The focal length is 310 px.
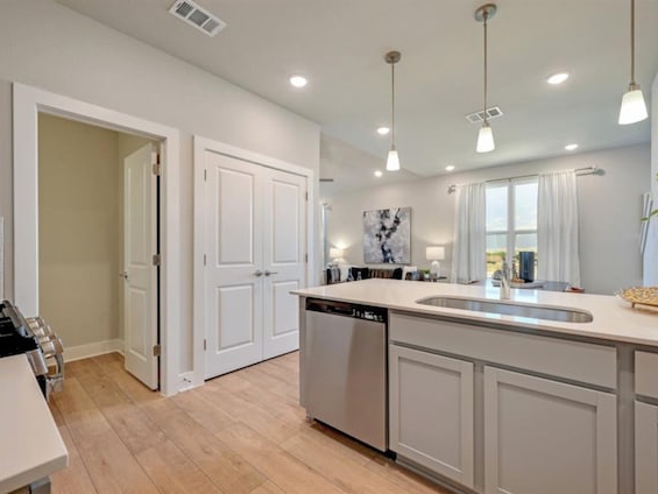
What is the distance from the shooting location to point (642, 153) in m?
4.42

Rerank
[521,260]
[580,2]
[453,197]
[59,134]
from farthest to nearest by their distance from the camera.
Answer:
1. [453,197]
2. [521,260]
3. [59,134]
4. [580,2]

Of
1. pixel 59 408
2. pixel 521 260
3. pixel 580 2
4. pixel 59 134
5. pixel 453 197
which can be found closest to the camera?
pixel 580 2

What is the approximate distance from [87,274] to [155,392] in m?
1.69

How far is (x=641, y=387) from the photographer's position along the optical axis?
1016mm

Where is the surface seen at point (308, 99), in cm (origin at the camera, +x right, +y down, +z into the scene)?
(-20, -150, 321)

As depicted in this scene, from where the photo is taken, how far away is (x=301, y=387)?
2.15 meters

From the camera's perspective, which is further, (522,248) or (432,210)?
(432,210)

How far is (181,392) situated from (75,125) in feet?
9.48

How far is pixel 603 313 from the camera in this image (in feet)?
4.38

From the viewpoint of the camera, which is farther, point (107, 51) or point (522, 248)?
point (522, 248)

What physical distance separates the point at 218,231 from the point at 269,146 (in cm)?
105

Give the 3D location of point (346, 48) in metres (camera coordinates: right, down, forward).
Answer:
(0.14, -1.51, 2.39)

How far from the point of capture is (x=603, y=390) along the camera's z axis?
1084mm

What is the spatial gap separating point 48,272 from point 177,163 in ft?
6.28

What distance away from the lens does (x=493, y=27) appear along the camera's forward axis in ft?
6.95

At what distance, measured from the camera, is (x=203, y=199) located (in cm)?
272

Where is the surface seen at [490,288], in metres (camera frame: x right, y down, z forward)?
(1.17, 0.30, 2.21)

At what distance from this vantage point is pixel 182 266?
261 cm

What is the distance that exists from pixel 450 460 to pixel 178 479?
1352 millimetres

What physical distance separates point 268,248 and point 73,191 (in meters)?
2.09

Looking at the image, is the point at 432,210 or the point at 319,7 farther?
the point at 432,210

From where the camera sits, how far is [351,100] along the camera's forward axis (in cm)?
323
